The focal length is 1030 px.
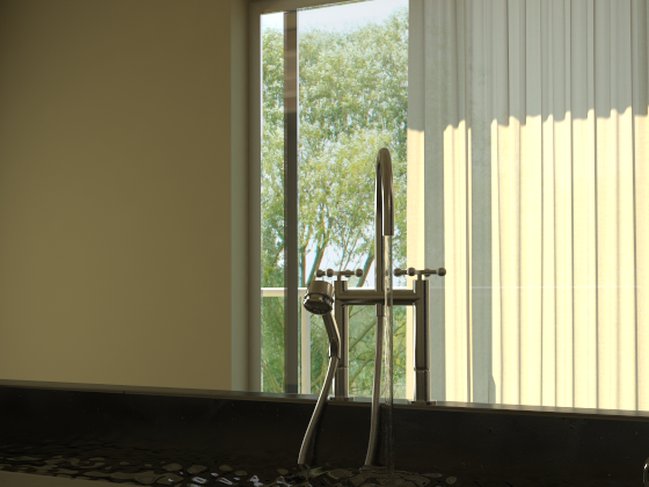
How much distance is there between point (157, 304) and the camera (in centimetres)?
474

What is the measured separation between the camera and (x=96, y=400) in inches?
84.9

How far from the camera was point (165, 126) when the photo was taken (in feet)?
15.6

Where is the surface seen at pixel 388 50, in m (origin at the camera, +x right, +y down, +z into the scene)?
(0.28, -0.83, 4.49)

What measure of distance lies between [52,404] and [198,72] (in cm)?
274

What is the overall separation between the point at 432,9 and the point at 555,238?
3.44 ft

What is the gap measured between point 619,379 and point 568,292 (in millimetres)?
366

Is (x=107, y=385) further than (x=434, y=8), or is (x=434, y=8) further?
(x=434, y=8)

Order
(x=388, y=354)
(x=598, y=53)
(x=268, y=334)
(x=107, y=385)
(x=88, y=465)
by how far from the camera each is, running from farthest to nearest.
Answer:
(x=268, y=334)
(x=598, y=53)
(x=107, y=385)
(x=88, y=465)
(x=388, y=354)

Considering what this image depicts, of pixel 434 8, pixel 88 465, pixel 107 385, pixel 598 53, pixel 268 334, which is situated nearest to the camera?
pixel 88 465

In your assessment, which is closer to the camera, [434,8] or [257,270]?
[434,8]

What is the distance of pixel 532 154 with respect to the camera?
13.2 feet

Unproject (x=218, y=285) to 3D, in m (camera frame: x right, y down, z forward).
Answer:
(-0.48, 0.19, 4.60)

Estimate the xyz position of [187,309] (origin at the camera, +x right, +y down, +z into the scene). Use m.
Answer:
(-0.63, 0.30, 4.67)

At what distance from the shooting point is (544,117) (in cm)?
398

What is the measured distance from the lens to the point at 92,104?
495 cm

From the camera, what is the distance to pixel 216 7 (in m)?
4.67

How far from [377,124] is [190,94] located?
2.90 ft

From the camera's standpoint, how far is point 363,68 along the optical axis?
4.54 meters

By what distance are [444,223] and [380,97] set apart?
2.32 feet

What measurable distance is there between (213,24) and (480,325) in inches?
71.9

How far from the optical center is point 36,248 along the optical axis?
505 cm

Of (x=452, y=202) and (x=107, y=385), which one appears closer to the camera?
(x=107, y=385)
